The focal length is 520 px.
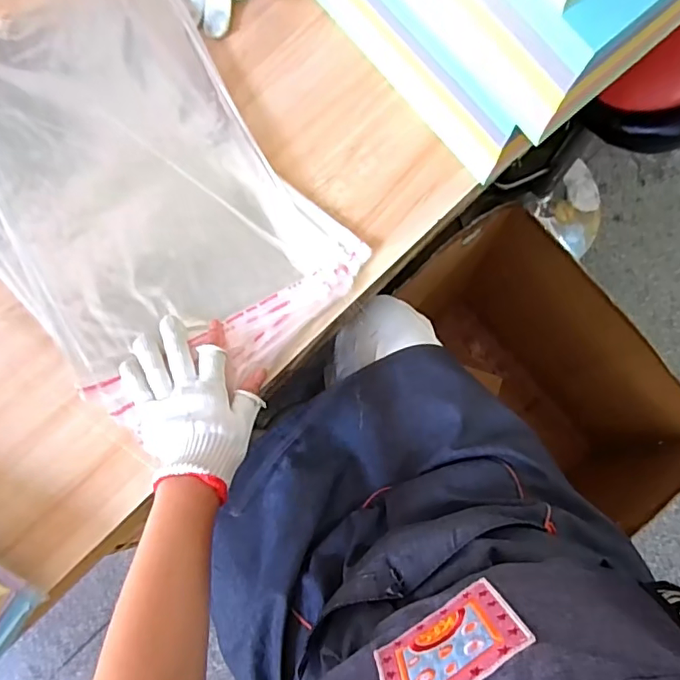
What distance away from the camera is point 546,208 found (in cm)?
141.2

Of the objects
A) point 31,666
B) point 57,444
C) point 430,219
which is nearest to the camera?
point 57,444

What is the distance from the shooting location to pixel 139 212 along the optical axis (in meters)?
0.58

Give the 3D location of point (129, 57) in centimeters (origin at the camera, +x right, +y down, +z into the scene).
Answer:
(-20.5, -26.7, 60.1)

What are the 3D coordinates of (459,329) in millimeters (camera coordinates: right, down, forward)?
(327, -10, 1428)

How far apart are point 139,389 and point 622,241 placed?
1369 millimetres

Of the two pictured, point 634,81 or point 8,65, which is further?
point 634,81

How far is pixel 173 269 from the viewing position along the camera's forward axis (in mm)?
564

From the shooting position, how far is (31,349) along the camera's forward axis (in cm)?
53.5

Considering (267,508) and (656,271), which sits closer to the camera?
(267,508)

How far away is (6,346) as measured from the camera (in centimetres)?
53.8

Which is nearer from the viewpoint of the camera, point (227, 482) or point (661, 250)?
point (227, 482)

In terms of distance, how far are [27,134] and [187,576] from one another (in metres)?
0.46

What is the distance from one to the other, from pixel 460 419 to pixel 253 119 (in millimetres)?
378

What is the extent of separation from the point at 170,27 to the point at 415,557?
563 millimetres

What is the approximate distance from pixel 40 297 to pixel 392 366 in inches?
14.07

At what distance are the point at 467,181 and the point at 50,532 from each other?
54.9cm

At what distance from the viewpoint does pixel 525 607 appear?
0.24 meters

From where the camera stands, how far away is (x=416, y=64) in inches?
22.67

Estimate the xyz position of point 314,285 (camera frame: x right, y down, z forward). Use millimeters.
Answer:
(-23, -47, 553)

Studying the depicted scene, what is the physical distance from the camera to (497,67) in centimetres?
49.1

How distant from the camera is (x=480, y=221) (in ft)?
3.17

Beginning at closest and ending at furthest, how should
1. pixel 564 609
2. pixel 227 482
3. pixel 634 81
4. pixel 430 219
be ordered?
pixel 564 609 → pixel 227 482 → pixel 430 219 → pixel 634 81
